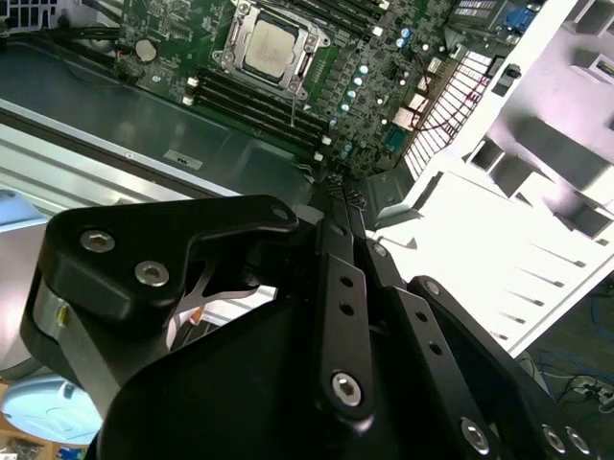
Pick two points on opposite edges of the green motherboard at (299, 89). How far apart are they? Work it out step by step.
True span: about 29.6 cm
Edges: (143, 89), (433, 89)
Span in the image = 433 - 143 = 290 px
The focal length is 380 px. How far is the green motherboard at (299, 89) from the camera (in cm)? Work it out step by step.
Distance from the camera = focal length * true span / span in the image = 380 * 29.6 / 290 = 38.8 cm
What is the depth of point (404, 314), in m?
0.090
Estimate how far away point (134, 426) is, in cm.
5.1
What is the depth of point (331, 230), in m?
0.118
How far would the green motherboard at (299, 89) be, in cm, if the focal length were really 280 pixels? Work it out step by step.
Distance from the camera = focal length * true span / span in the image = 280 * 29.6 / 290 = 28.6 cm
